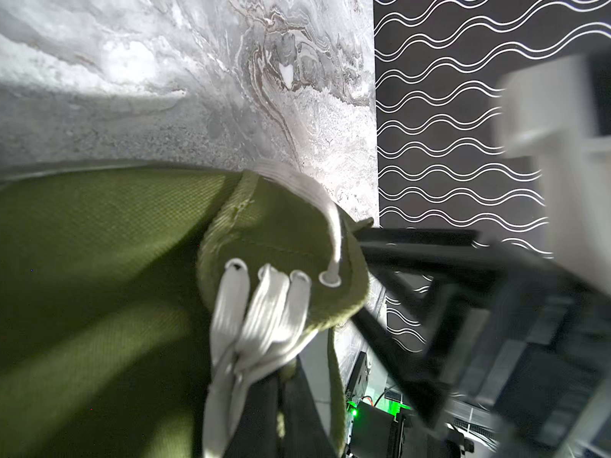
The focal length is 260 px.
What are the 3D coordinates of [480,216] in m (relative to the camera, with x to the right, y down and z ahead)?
(0.323, -0.024, 0.508)

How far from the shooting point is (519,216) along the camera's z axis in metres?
0.480

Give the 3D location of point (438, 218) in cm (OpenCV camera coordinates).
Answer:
(26.3, -2.2, 53.9)

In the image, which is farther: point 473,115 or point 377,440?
point 473,115

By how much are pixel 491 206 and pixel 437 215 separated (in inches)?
3.35

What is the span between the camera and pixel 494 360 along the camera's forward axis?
0.125m

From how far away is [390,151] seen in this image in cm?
52.3

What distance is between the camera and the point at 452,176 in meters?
0.503

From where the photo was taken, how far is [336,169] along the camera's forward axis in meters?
0.304

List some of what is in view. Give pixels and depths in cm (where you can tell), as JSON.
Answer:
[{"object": "grey marbled desk", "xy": [120, 80], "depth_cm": 9.5}, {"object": "bunched white laces", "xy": [258, 312]}, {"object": "green shoe", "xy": [60, 298]}]

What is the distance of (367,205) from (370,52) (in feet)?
0.730

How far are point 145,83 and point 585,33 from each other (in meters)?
0.555

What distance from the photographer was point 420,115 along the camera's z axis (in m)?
0.485

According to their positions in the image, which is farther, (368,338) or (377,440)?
(377,440)

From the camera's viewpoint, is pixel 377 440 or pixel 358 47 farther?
pixel 377 440

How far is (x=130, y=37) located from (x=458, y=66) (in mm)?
504

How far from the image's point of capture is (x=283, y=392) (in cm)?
7.4

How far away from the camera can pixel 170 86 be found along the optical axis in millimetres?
114
